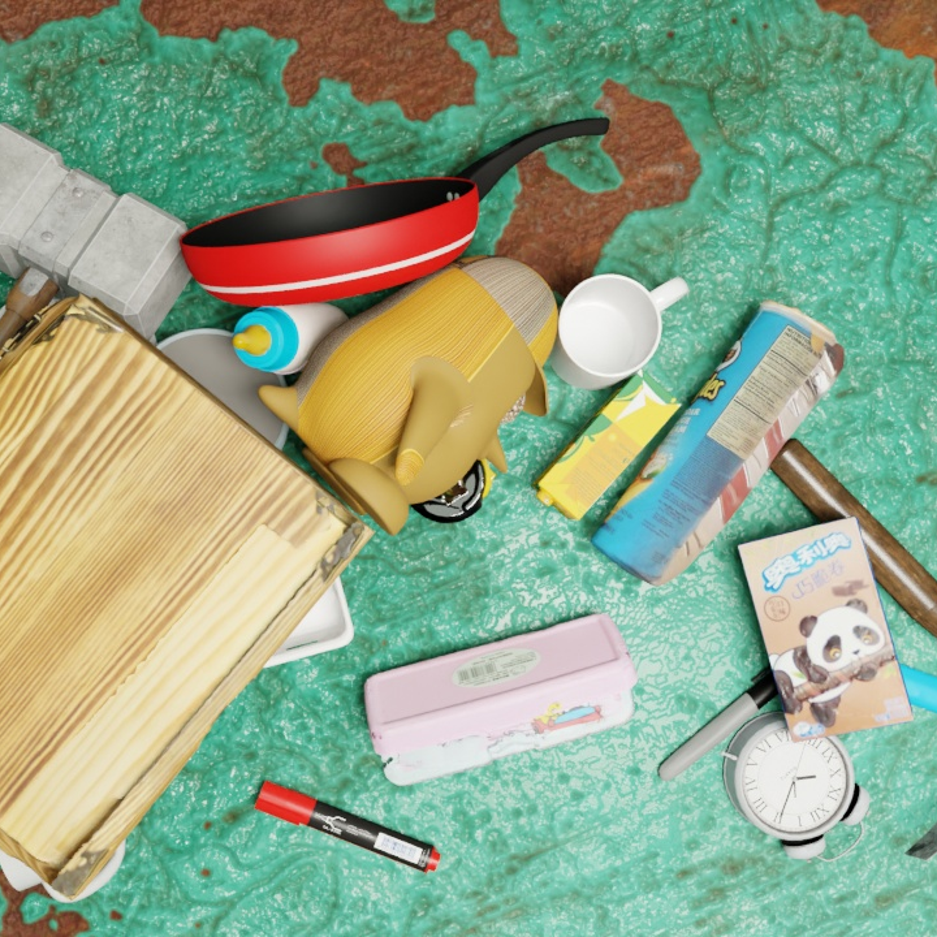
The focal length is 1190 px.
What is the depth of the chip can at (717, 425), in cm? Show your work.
Opposite edges: (816, 320), (630, 572)
Physical size parallel to the image plane ≈ 23.7 cm
Size in pixels = √((816 - 630)² + (572 - 320)²) = 313 px
Distance from the camera = focal length × physical size / size in pixels = 1190 × 23.7 / 313 = 90.1 cm
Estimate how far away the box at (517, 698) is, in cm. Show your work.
Opposite edges: (371, 735), (634, 664)
Physical size parallel to the image plane ≈ 20.6 cm
Size in pixels = √((634 - 371)² + (735 - 664)²) = 272 px
Distance from the camera = focal length × physical size / size in pixels = 1190 × 20.6 / 272 = 90.1 cm
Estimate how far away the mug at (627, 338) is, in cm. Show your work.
Opposite edges: (567, 295), (686, 294)
Physical size parallel to the image plane ≈ 8.9 cm
Size in pixels = √((686 - 567)² + (295 - 294)²) = 119 px
Distance from the camera = focal length × physical size / size in pixels = 1190 × 8.9 / 119 = 89.0 cm
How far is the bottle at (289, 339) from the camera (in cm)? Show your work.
Opposite edges: (234, 328), (345, 320)
Physical size parallel to the image plane ≈ 8.0 cm
Size in pixels = √((345 - 234)² + (328 - 320)²) = 111 px
Distance from the camera = focal length × physical size / size in pixels = 1190 × 8.0 / 111 = 85.8 cm
